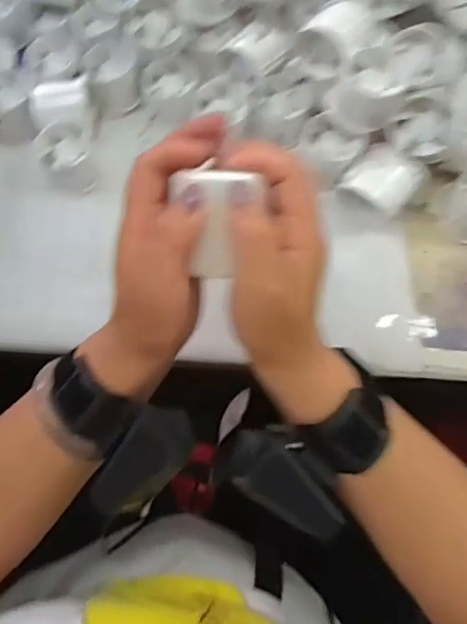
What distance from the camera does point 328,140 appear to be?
43.7cm

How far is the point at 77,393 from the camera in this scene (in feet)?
0.97

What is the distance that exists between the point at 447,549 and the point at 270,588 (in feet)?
0.53

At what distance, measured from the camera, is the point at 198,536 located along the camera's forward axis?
18.97 inches

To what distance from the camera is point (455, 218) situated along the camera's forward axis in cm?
44.8

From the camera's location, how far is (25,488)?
32.7cm

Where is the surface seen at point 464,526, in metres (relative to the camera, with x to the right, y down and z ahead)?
(0.131, 0.117, 0.349)

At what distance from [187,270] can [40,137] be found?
24.2cm

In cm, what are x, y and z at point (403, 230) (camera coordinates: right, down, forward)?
(15.1, -8.0, 46.2)

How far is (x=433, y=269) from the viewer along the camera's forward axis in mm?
464

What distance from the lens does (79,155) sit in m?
0.41

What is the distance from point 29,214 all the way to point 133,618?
1.163 ft

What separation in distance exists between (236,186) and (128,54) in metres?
0.29

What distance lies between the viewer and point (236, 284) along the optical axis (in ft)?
0.86

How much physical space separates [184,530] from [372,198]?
33.4cm

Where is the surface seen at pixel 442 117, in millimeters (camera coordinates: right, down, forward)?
(168, -162, 399)

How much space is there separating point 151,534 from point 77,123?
37.0cm

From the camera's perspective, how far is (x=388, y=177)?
0.42 meters
